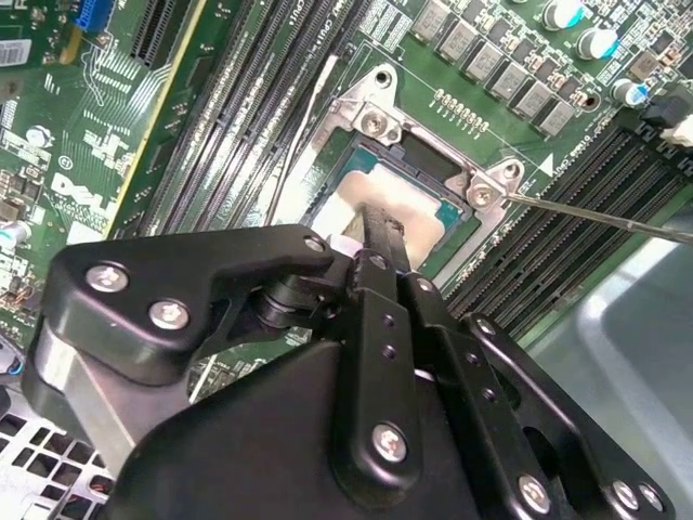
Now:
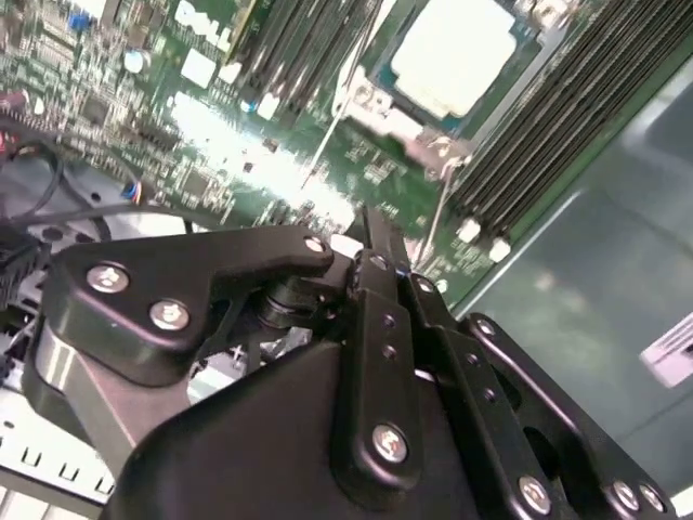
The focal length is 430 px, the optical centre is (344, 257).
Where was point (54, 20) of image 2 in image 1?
out of view
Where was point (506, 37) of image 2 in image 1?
[434, 220]
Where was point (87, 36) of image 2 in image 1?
out of view
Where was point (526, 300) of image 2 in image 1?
hidden
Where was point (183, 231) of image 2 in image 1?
hidden
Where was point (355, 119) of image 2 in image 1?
hidden
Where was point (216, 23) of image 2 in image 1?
[99, 196]
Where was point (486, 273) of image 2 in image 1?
hidden
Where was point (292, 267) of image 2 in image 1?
on the gripper
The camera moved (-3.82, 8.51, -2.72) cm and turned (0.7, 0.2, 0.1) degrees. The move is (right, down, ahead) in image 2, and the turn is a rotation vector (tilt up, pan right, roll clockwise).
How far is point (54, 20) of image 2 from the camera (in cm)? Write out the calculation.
Match in image 1: out of view, so can't triangulate
Depth ≈ 19.5 cm
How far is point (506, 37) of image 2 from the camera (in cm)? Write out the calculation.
Match in image 1: (434, 220)
Lens distortion: small
With the camera's turn undone = (434, 220) rotated by (-0.7, -0.2, -0.1) degrees = (432, 225)
Shift in y = 225 − 37 = 188 px
Pixels from centre = 225 − 257 = -32 px
Depth = (focal length × move down − pixels from centre × move ahead) ÷ shift = (430 × 8.51 − (-32) × (-2.72)) ÷ 188 = (3659.3 − 87.04) ÷ 188 = 3572.26 ÷ 188 = 19.0 cm
